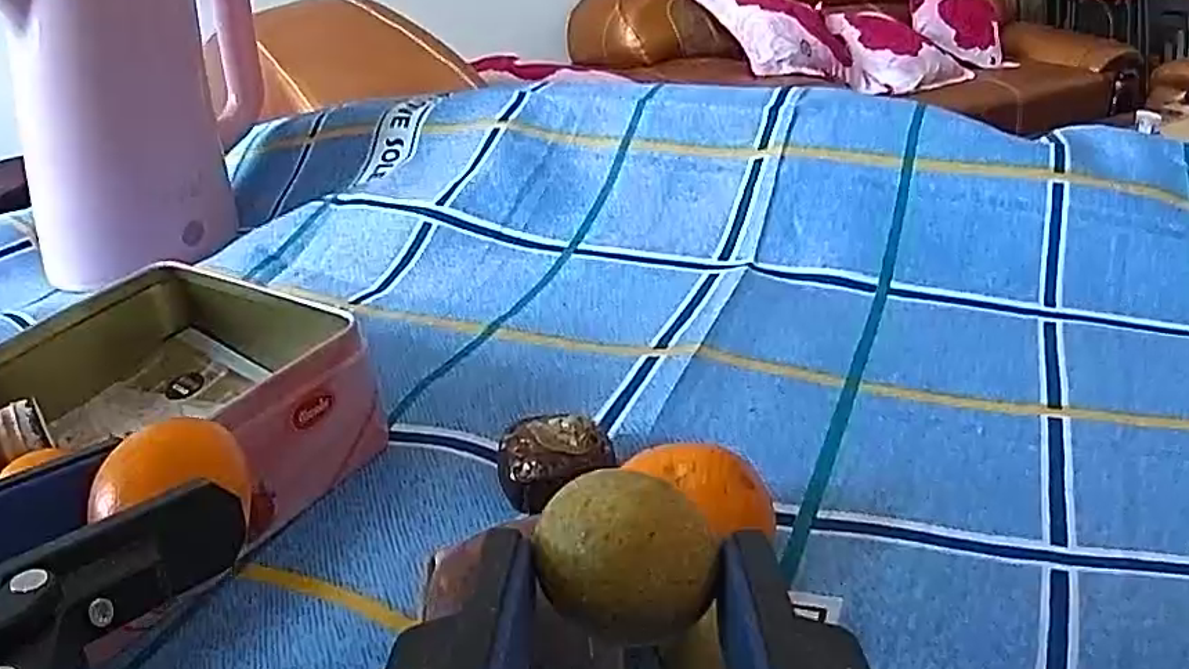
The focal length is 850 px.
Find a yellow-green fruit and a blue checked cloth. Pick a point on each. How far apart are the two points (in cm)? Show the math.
Yellow-green fruit: pixel (620, 545), depth ≈ 11.2 cm
Blue checked cloth: pixel (1095, 415), depth ≈ 27.2 cm
Difference across the image ≈ 17.2 cm
Depth difference = 27.2 - 11.2 = 16.0 cm
Distance = √(difference across the image² + depth difference²) = √(17.2² + 16.0²) = 23.5 cm
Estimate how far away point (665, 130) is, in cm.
45.9
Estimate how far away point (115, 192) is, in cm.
42.6
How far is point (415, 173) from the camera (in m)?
0.479
